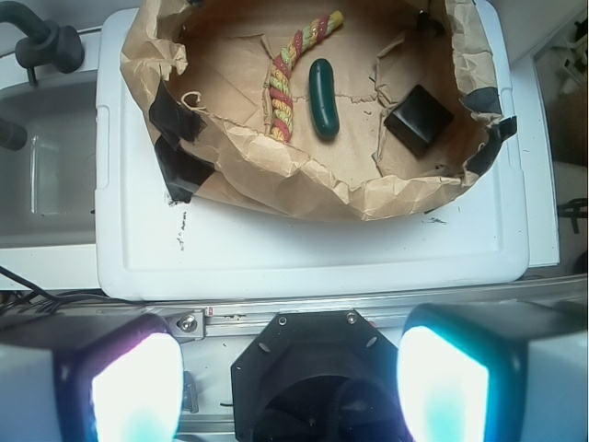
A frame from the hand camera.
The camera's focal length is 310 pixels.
Tell me the distance from the viewpoint to the surface at (444, 136).
around 25.6cm

Is the separation between the surface at (359, 34) and the camera under 12cm?
no

Checking: how far is the surface at (364, 23) from my camera right now?
around 27.8cm

Could you tell me how far apart the white lid near (321, 250) and the surface at (359, 34) really are?
around 20.7cm

